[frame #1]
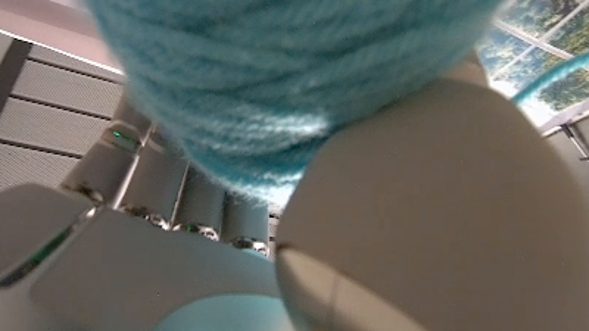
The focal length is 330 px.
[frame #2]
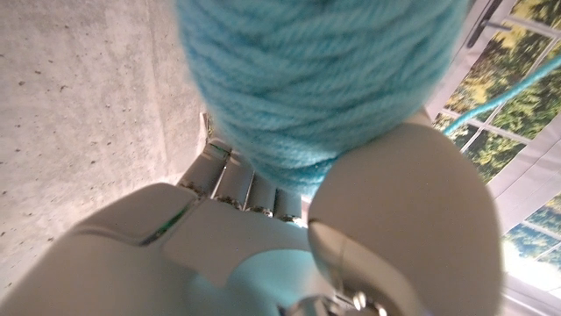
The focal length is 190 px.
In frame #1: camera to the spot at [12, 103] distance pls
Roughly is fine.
44in
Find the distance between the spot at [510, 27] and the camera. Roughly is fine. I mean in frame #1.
29in
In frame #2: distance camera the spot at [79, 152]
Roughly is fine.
18in
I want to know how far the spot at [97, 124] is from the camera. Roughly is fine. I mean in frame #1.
51in
